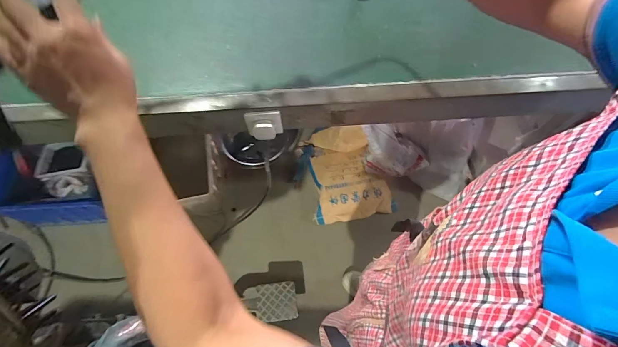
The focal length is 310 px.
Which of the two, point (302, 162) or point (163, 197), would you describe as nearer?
point (163, 197)

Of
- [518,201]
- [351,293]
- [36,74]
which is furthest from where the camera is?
[351,293]

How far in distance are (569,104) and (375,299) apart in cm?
76.9

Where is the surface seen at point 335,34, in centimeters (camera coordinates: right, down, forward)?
(7.2, -38.4, 85.5)

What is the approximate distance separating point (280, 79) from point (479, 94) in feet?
1.620

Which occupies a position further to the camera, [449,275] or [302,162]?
[302,162]

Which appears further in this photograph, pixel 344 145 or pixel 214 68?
pixel 344 145

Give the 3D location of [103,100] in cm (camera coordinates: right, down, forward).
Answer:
(-18.4, -6.6, 27.9)

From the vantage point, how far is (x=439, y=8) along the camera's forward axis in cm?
87.9

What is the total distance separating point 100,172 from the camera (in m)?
0.270

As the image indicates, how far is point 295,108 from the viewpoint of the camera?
2.468 feet

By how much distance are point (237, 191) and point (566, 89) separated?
1.235 meters

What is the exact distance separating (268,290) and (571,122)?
1.162 metres

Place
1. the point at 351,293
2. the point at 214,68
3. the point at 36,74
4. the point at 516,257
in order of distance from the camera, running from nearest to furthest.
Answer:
1. the point at 516,257
2. the point at 36,74
3. the point at 214,68
4. the point at 351,293

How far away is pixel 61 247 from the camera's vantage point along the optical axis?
1436 mm

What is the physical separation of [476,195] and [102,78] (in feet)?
1.143

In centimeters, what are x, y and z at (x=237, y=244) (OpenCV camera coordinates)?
(-31.7, 31.7, 138.5)

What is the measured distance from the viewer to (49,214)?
134.3cm

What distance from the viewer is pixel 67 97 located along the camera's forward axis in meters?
0.277

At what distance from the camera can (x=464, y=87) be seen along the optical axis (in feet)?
2.505

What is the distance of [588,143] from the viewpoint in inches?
8.33

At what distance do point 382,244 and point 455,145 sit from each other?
548 millimetres

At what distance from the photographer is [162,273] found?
9.76 inches
